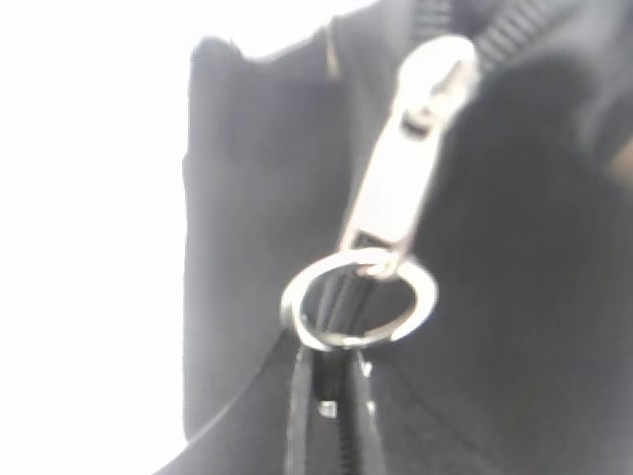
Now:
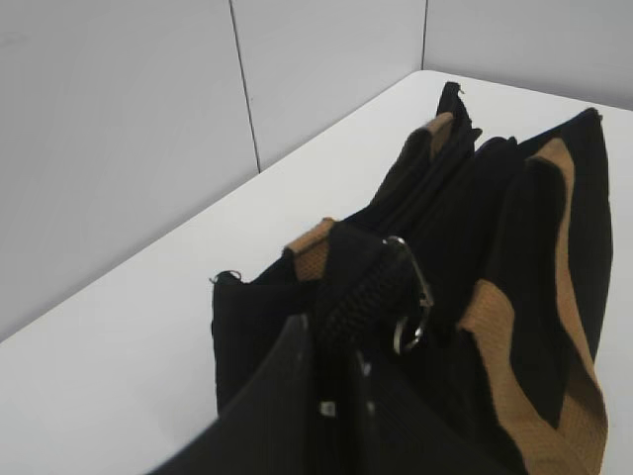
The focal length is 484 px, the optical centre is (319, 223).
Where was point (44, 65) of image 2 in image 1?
out of view
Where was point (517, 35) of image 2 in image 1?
out of view
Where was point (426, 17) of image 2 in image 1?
out of view
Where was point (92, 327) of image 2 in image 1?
out of view
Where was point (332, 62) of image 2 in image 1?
out of view
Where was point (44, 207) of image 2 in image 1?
out of view
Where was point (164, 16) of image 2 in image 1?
out of view
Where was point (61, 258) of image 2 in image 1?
out of view
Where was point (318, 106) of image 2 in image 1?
out of view
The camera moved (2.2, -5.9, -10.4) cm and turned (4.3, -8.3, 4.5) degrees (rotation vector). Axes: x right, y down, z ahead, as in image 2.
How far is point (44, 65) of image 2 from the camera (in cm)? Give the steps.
Match in image 1: out of view, so can't triangulate
Depth ≈ 37.3 cm
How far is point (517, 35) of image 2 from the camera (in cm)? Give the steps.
Match in image 1: out of view, so can't triangulate
Depth ≈ 78.1 cm
